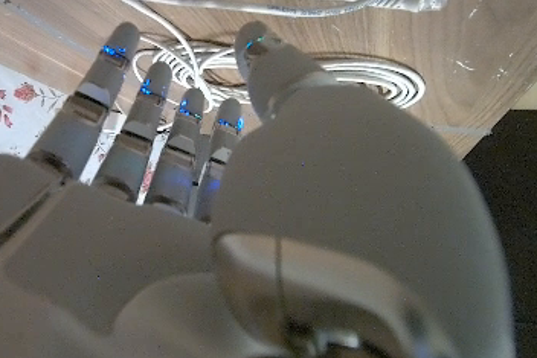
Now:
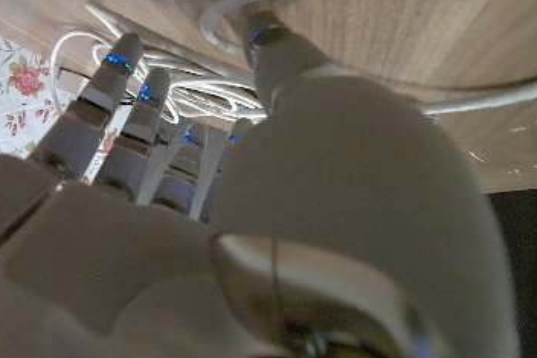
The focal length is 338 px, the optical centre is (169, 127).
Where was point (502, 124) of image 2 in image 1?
[459, 11]
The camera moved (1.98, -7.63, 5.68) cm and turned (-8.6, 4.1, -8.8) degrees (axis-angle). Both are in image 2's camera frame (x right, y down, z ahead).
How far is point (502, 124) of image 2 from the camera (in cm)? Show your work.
In image 1: (459, 11)
Lens distortion: small, but non-square pixels can throw off triangulation
Depth ≈ 17.4 cm
